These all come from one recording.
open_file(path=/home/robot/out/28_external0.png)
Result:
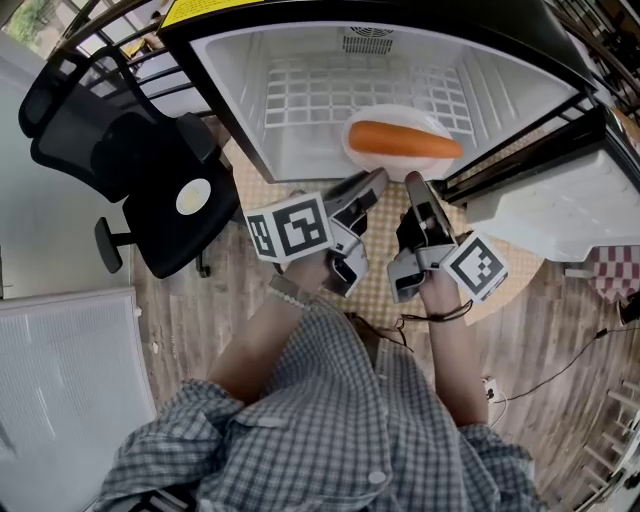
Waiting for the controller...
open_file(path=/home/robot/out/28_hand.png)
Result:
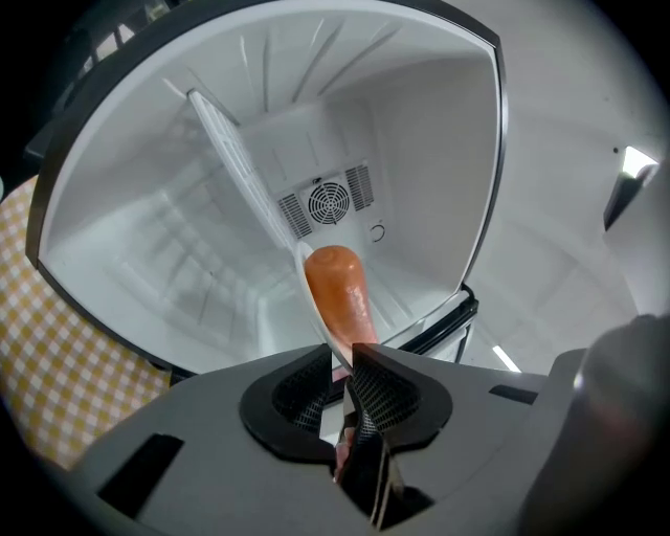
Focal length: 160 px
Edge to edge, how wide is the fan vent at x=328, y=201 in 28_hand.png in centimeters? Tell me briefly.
For the fan vent at x=328, y=201 in 28_hand.png, the width is 8.4 cm.
